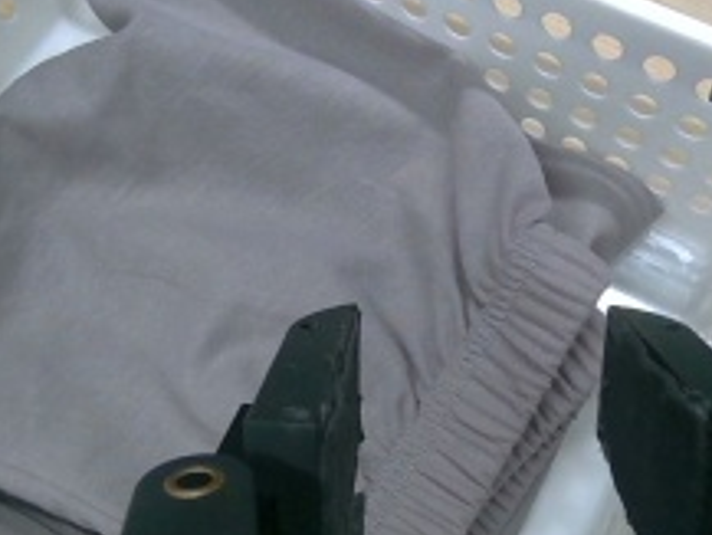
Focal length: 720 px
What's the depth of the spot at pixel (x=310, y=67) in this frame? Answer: Around 239 millimeters
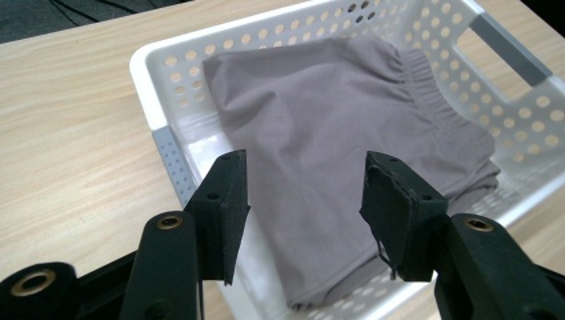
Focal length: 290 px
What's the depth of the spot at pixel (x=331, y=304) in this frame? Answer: Around 188 millimeters
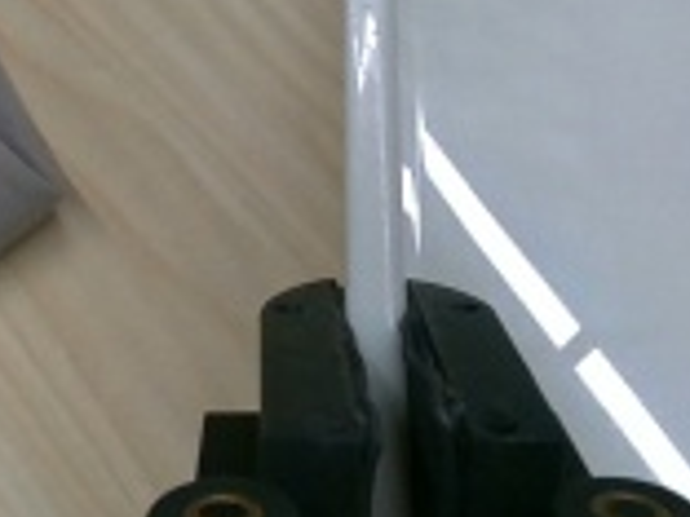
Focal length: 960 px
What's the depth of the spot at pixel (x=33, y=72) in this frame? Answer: Around 200 millimeters
